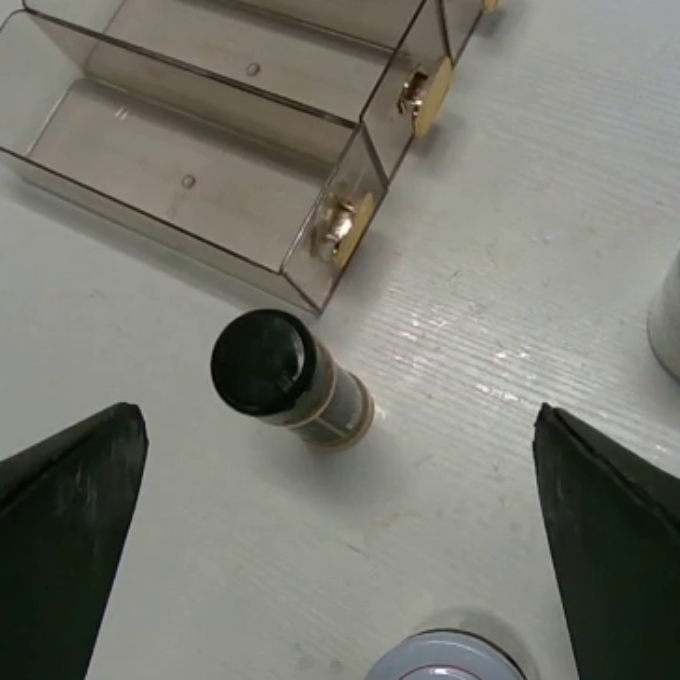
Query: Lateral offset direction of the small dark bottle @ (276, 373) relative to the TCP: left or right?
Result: left
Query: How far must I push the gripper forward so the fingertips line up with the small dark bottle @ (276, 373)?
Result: 3 inches
